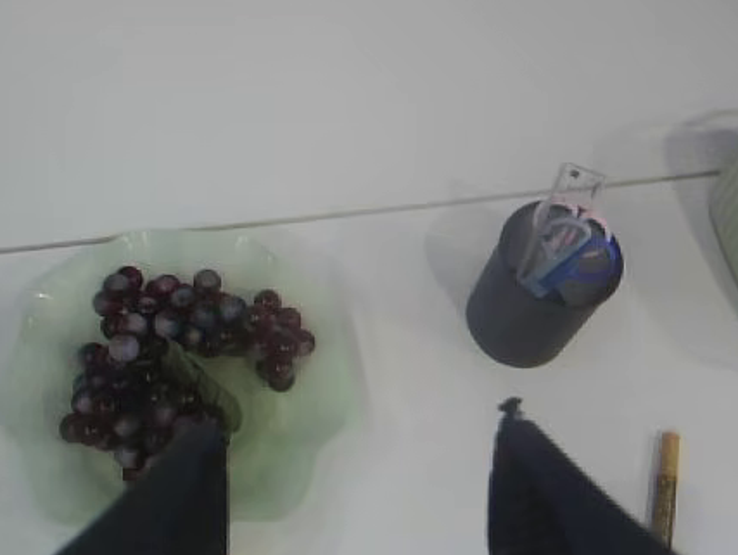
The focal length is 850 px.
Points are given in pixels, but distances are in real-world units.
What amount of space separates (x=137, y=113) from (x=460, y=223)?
11.02 inches

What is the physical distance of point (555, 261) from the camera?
567 millimetres

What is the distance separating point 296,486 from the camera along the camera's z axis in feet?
1.71

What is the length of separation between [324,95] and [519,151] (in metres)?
0.17

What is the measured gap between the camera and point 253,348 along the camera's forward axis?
0.56 m

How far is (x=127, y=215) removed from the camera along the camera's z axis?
0.65 m

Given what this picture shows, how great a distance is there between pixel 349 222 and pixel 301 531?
24.0 cm

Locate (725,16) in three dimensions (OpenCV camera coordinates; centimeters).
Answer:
(34.6, -25.4, 83.8)

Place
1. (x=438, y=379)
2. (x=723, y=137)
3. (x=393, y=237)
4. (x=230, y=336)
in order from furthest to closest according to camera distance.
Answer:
(x=723, y=137)
(x=393, y=237)
(x=438, y=379)
(x=230, y=336)

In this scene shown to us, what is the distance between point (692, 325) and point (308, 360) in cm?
30.6

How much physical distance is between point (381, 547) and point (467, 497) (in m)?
0.07

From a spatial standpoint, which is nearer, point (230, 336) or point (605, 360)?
point (230, 336)

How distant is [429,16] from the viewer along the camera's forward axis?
78.8 centimetres

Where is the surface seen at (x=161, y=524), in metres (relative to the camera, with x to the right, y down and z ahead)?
(-0.022, 0.026, 0.089)

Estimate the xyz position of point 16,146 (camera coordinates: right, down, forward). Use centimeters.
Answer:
(-27.7, -10.3, 66.2)

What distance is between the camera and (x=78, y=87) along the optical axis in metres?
0.70

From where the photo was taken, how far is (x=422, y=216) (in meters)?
0.68

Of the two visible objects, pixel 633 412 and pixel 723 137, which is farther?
pixel 723 137

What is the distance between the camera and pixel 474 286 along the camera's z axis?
66.0 cm

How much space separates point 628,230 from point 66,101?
0.47 meters

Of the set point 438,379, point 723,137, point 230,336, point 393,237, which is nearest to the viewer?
point 230,336

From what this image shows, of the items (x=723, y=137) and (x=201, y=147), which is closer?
(x=201, y=147)

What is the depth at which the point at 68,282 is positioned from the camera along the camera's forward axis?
0.56 m
